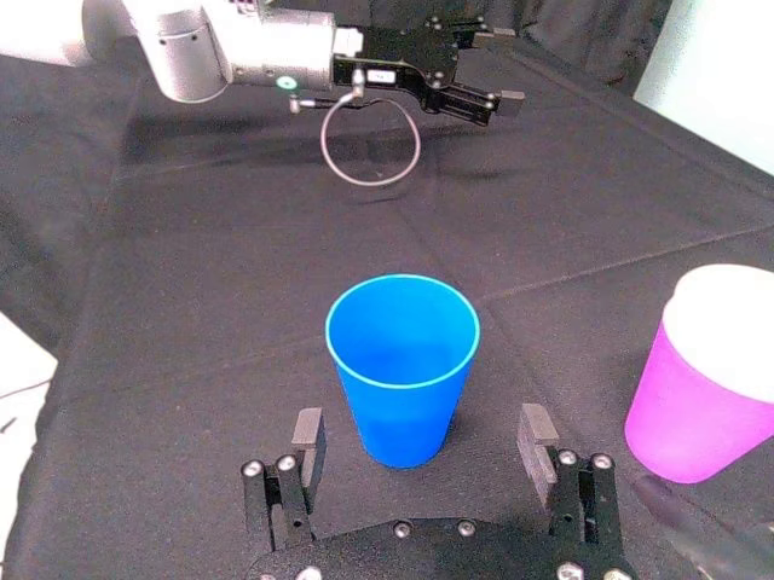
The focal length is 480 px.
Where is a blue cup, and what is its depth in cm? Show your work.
Position in the image: (402, 369)
Endpoints: (383, 275), (442, 444)
Apparent span = √((442 − 383)² + (444 − 275)²) = 179 px
Real span ≈ 8.8 cm
Distance = focal length × real span / apparent span = 480 × 8.8 / 179 = 23.6 cm
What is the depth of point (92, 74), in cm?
86.6
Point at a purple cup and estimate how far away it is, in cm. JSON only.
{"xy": [700, 417], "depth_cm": 19.0}
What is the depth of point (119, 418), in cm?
25.9
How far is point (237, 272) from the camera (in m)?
0.349
